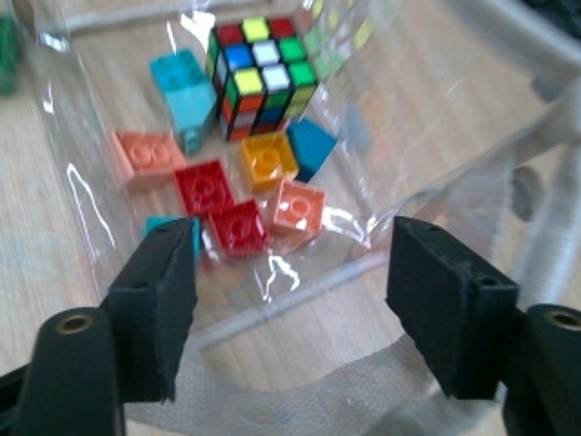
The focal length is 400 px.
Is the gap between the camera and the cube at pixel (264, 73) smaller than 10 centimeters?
no
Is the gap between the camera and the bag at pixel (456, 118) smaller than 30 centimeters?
no
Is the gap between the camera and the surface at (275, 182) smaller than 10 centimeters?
no
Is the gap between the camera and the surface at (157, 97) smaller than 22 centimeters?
no
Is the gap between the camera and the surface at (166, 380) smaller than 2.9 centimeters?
no
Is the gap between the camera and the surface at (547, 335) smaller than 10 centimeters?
yes
